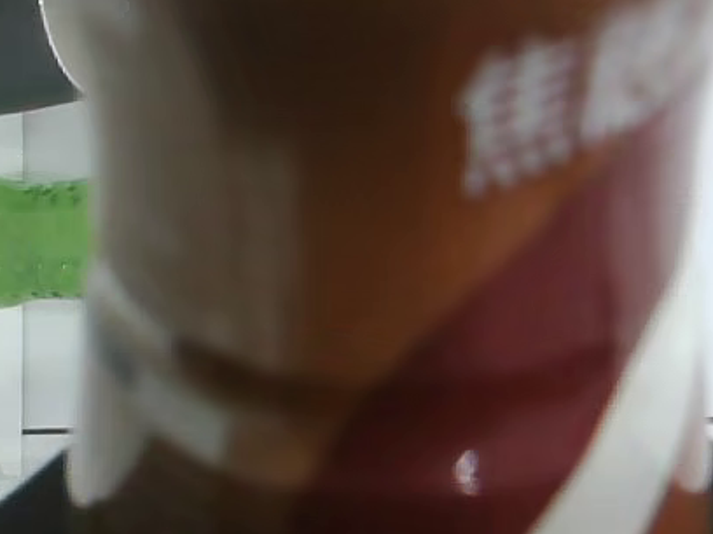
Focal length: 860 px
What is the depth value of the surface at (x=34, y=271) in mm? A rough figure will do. 365 millimeters
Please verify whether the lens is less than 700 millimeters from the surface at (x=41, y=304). yes
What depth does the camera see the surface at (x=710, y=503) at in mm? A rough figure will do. 84 millimeters
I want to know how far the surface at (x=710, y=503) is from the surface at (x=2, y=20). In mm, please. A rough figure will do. 311 millimeters
